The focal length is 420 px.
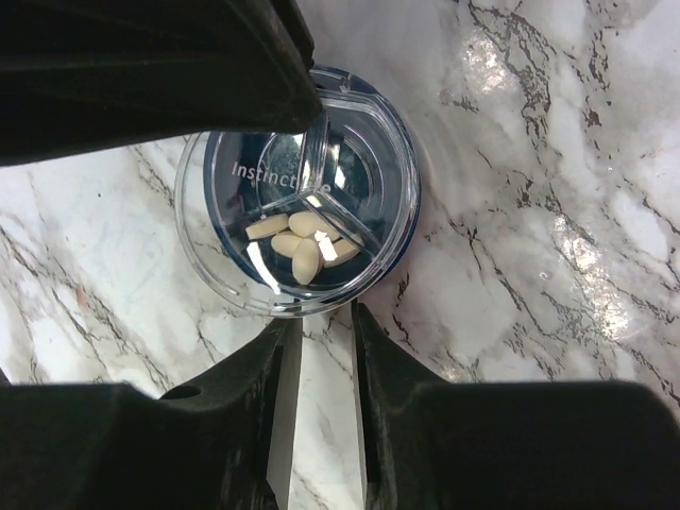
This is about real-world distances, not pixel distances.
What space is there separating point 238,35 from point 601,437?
0.265 ft

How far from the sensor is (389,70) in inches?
5.19

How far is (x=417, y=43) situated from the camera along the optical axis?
0.417 ft

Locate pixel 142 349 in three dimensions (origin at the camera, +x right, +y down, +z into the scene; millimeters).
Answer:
(-97, 44, 200)

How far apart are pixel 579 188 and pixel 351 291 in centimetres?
7.7

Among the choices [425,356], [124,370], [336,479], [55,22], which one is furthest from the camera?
[124,370]

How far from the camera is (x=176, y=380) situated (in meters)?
0.20

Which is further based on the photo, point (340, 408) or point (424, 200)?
point (340, 408)

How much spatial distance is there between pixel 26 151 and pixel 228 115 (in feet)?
0.13

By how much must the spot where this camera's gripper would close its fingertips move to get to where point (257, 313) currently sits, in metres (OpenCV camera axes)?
(-0.028, 0.003, 0.017)

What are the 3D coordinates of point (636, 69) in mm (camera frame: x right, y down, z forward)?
(80, -51, 112)

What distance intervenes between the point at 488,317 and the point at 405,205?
0.05 metres

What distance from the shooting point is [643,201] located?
4.74 inches

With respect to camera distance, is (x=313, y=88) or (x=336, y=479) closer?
(x=313, y=88)

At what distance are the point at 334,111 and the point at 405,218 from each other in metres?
0.04

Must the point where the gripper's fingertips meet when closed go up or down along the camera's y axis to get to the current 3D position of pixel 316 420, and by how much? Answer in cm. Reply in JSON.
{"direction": "down", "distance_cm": 5.1}

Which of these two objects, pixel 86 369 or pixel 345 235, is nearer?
pixel 345 235

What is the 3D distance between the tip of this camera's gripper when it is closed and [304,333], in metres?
0.03

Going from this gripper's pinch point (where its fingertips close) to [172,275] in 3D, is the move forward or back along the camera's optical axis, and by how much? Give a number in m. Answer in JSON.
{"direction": "forward", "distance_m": 0.033}

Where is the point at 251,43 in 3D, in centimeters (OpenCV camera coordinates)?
(-1.7, -4.1, 7.9)

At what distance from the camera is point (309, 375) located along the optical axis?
17.4cm

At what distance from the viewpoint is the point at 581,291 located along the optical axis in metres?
0.13

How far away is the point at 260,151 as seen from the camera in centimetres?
14.0

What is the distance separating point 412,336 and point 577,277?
59 millimetres

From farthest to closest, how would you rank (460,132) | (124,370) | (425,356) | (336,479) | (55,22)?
(124,370) → (336,479) → (425,356) → (460,132) → (55,22)

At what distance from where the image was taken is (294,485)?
7.66 inches

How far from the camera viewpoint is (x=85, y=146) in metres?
0.08
